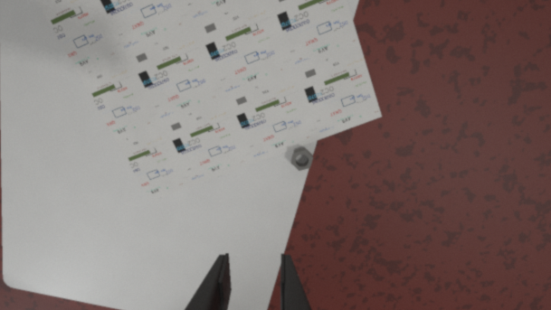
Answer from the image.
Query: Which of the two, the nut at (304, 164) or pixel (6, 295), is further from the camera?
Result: pixel (6, 295)
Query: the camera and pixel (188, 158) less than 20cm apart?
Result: no
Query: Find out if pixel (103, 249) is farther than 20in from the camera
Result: no
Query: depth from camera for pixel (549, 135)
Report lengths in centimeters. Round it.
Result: about 28cm
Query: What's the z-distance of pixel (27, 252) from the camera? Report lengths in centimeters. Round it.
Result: about 33cm
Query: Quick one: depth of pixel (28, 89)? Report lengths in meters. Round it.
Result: about 0.28m
